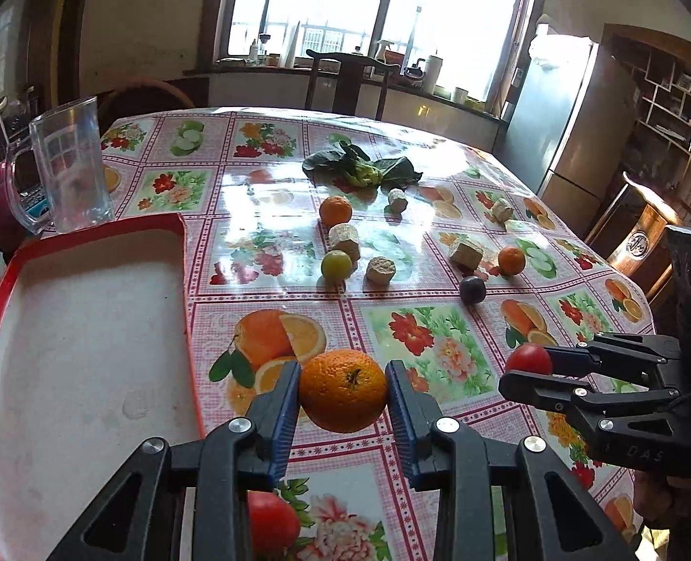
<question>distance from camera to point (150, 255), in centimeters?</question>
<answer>23 centimeters</answer>
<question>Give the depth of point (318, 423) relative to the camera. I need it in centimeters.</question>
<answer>10 centimeters</answer>
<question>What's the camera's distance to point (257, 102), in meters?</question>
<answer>1.32 meters</answer>
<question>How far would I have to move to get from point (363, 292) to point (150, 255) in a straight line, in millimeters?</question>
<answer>196 millimeters</answer>
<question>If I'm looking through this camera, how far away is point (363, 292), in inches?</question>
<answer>10 inches</answer>
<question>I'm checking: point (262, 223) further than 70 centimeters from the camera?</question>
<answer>nope</answer>
